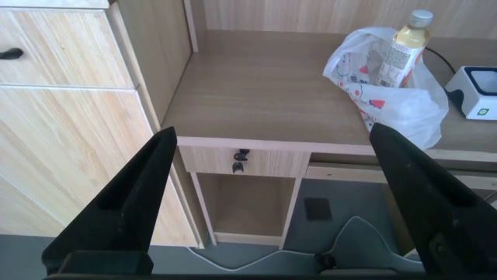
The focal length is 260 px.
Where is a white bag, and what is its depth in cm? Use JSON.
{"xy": [409, 108], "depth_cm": 42.7}
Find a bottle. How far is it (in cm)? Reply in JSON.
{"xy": [411, 37], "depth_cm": 49.3}
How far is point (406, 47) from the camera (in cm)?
50.3
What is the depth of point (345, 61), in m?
0.580
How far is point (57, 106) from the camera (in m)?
0.444
